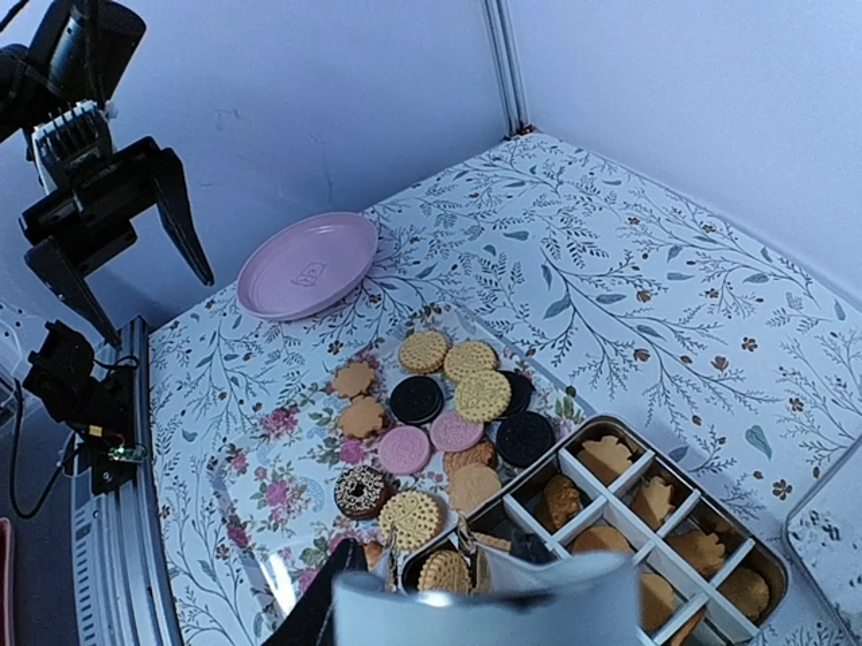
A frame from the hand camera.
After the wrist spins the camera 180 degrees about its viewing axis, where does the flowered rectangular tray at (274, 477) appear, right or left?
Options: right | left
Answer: right
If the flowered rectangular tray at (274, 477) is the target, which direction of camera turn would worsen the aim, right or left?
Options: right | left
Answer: right
